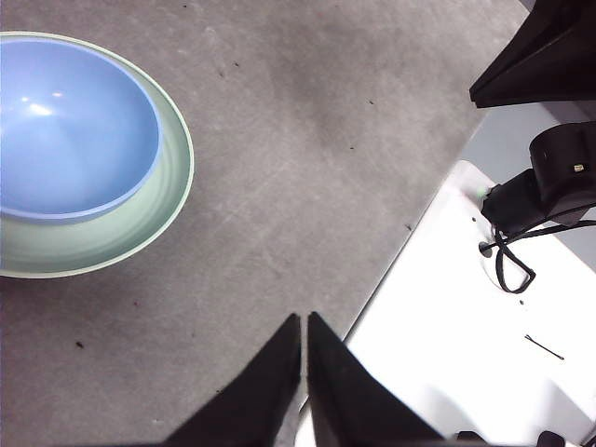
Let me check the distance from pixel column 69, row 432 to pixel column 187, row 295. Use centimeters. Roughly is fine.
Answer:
roughly 11 cm
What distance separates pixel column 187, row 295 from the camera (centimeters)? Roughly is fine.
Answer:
The camera is 33 cm from pixel column 187, row 295.
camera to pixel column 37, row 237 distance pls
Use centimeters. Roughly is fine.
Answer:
Maybe 27 cm.
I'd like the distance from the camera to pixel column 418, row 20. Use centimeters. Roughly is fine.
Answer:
Close to 63 cm.
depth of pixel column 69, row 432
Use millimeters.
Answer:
That's 261 mm.
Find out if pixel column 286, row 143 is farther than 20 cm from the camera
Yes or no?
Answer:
Yes
